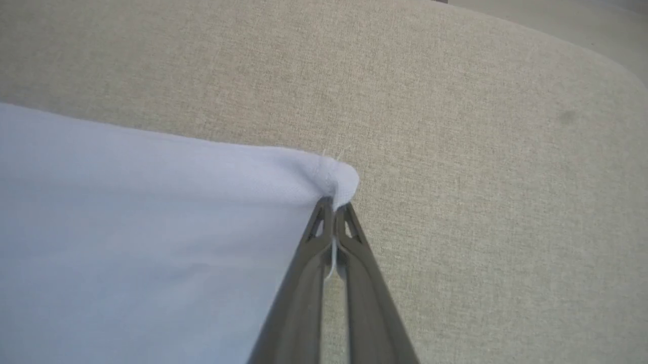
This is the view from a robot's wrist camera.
Q: the camera and the spot at pixel (426, 33) more than 300 mm apart?
A: Yes
B: No
A: B
Q: Distance of the spot at pixel (304, 112) relative to the spot at pixel (426, 33)?
A: 132 mm
B: 68 mm
A: A
Q: What distance separates the spot at pixel (572, 270) from the camera?
A: 94 mm
B: 173 mm
A: B
Q: Can you tell me which is farther away, the spot at pixel (52, 273) or the spot at pixel (526, 302)?
A: the spot at pixel (52, 273)
B: the spot at pixel (526, 302)
A: B
